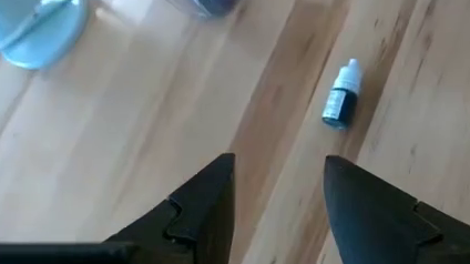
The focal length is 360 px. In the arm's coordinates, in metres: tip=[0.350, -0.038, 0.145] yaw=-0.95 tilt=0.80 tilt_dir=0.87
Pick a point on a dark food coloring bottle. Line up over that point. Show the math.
Dark food coloring bottle: pixel (337, 113)
Going straight down, the gripper lands at: (322, 224)
Offset right in the image ≈ 0.018 m
Offset up in the image ≈ 0.066 m
Image right, in the arm's axes = (cos(yaw), sin(yaw)) = (cos(-0.95), sin(-0.95)) = (0.582, -0.813)
Image up, in the arm's axes = (-sin(yaw), cos(yaw)) = (0.813, 0.582)
Move = offset right × image right + offset up × image up = 0.018 × (0.582, -0.813) + 0.066 × (0.813, 0.582) = (0.064, 0.024) m
Target = tip + move = (0.350, -0.038) + (0.064, 0.024) = (0.414, -0.014) m
Distance to move = √(0.064² + 0.024²) = 0.068 m
Lined up before the move (within 0.02 m)? 0.068 ≥ 0.02, so no
